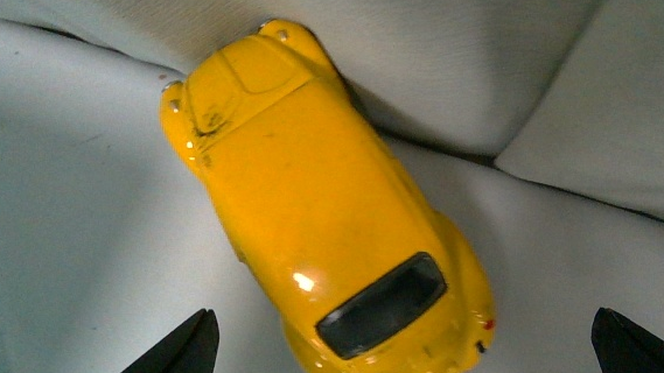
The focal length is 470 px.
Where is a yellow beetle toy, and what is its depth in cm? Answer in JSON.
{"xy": [334, 244], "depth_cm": 8.9}
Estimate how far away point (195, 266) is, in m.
0.141
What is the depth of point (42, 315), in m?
0.139
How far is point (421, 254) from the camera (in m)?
0.087
